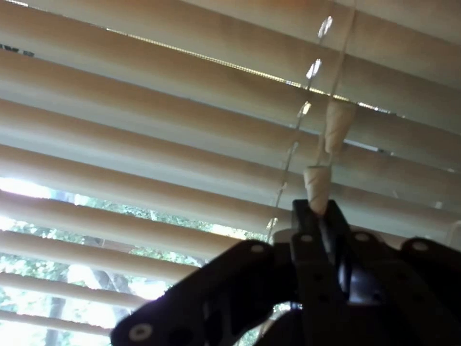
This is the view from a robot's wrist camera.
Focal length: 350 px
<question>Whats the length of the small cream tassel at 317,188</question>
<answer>0.023 metres.</answer>
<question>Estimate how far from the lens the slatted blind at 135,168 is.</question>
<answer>0.174 metres.</answer>
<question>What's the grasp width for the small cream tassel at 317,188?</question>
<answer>0.011 metres.</answer>
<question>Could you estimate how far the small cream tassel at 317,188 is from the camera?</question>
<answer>0.159 metres.</answer>
